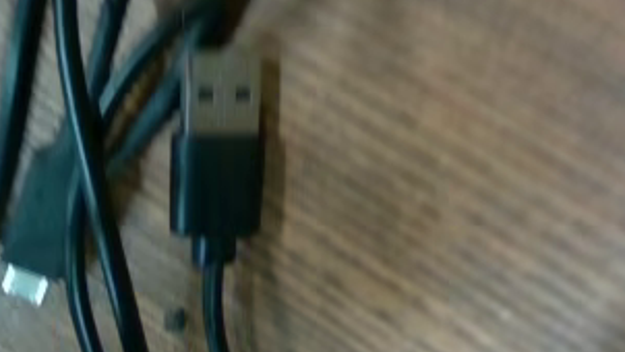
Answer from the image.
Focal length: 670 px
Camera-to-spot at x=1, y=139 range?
117 millimetres
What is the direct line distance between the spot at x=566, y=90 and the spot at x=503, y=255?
26 millimetres
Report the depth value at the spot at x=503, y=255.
111 millimetres
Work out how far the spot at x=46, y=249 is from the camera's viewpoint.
113 millimetres
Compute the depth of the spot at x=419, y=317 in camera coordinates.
115 millimetres
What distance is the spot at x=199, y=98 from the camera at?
103 millimetres
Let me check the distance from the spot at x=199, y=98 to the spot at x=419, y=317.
51 millimetres
